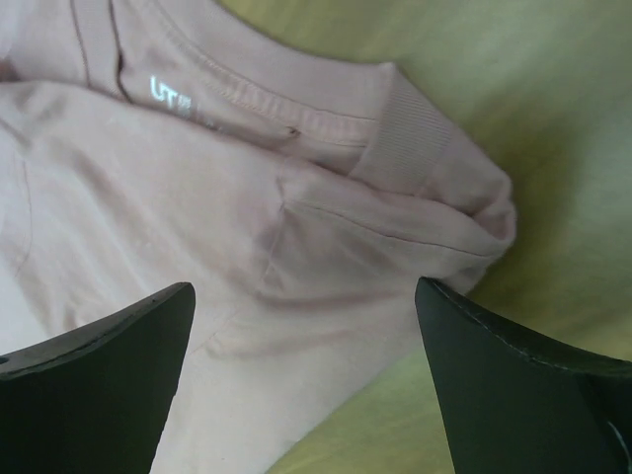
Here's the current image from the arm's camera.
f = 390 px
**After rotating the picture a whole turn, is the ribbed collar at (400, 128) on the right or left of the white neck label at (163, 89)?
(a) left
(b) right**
b

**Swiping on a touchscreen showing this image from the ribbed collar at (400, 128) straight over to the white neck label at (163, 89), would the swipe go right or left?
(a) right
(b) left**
b

